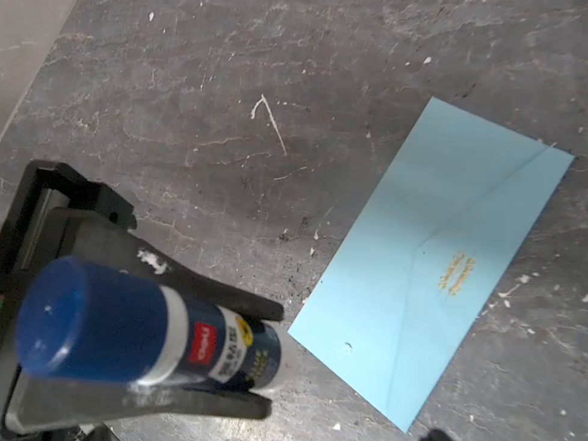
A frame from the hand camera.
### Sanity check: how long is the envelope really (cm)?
22.0 centimeters

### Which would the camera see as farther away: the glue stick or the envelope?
the envelope

